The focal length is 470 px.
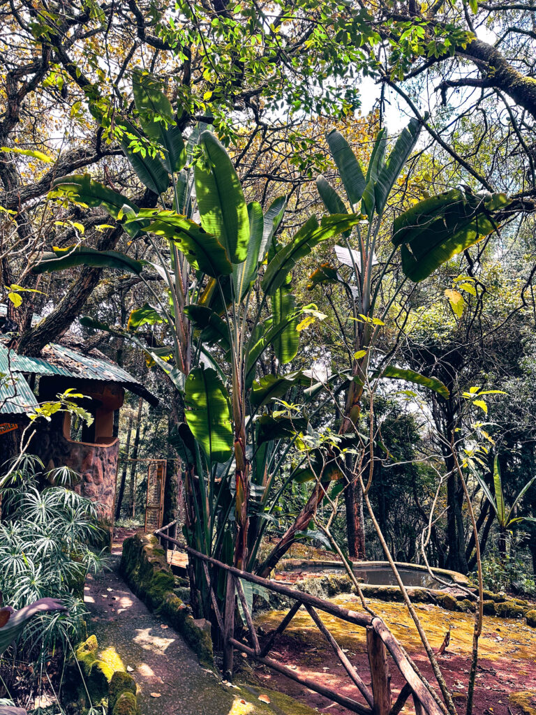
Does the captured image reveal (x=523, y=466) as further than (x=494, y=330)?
Yes

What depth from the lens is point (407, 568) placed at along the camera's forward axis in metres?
11.9

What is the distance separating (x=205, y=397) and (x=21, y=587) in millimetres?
2325

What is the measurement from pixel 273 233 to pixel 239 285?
1.06m

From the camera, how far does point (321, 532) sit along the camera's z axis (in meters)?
5.30

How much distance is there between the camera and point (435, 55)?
4277 mm

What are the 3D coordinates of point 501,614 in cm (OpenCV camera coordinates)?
(421, 464, 847)

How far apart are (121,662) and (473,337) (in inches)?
261

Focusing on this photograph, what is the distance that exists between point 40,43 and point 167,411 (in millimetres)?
13789

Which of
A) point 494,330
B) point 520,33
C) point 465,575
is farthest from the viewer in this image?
point 465,575

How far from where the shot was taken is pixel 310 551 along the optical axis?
13.0 m

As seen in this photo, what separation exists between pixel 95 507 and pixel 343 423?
5.24 m

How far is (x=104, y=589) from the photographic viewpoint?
6.36 m

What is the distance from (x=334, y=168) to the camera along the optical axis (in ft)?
27.0

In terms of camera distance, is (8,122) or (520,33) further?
(8,122)

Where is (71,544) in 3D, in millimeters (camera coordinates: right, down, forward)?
(-2099, 2002, 5012)

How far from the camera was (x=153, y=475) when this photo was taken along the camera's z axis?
531 inches

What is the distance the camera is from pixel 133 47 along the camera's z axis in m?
5.73

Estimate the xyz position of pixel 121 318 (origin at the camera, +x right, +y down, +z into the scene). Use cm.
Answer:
(-394, -104, 1266)

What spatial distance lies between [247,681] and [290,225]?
23.1 ft

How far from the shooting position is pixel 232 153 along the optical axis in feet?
31.8

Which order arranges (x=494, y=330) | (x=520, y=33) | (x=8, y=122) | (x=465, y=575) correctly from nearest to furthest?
1. (x=494, y=330)
2. (x=520, y=33)
3. (x=8, y=122)
4. (x=465, y=575)

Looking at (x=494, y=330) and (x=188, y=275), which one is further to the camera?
(x=188, y=275)
